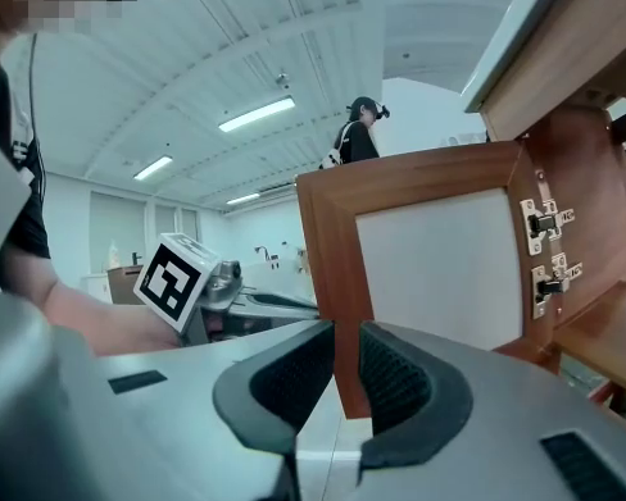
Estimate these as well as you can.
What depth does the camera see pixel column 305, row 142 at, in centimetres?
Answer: 394.3 cm
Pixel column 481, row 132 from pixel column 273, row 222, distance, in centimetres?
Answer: 555.1 cm
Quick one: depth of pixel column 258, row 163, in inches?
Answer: 179.2 in
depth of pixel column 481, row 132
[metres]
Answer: 2.480 m
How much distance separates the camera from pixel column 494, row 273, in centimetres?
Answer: 15.7 cm
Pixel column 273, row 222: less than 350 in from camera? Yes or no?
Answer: yes
